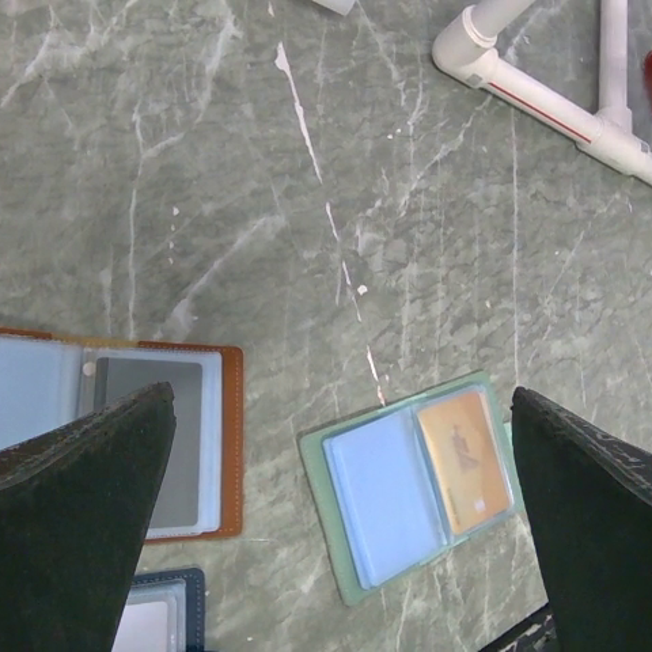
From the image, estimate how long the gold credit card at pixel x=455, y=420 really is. 0.087 m
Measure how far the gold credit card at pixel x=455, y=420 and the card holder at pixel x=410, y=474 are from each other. 0.052 m
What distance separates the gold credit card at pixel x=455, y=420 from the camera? 0.403 m
